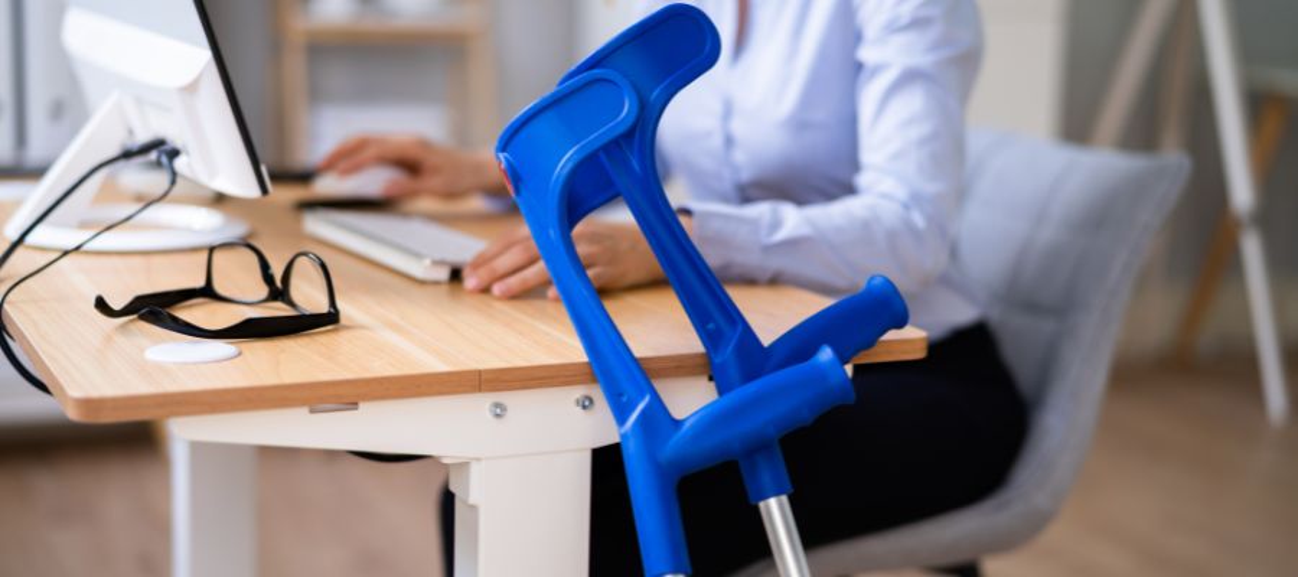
Prompt: What's the camera depth reading for the black eyeglasses at pixel <243, 293>? Round it.
Response: Somewhere near 166 centimetres.

Prompt: Give me a length estimate for the black eyeglasses at pixel <243, 293>. Round it.
Response: Best guess, 18 centimetres.

Prompt: Compare the depth of the white keyboard at pixel <395, 241> and the computer mouse at pixel <356, 182>. Which is farther?
Response: The farther one is the computer mouse.

Prompt: What's the spatial distance between the computer mouse at pixel <356, 182> and the white keyboard at pixel <395, 241>? Round it.
Response: About 33 centimetres, straight-line.

